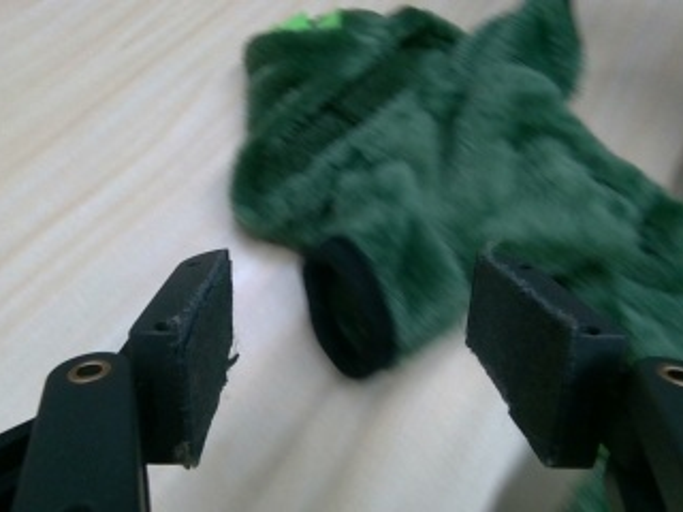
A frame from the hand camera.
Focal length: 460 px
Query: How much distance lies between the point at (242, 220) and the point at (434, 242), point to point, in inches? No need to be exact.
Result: 3 in.
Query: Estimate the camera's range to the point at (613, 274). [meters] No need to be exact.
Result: 0.17 m.
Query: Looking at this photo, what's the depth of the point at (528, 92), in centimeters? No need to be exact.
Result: 17 cm.
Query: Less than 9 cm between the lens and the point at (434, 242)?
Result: No.
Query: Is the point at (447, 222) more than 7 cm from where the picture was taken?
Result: Yes.
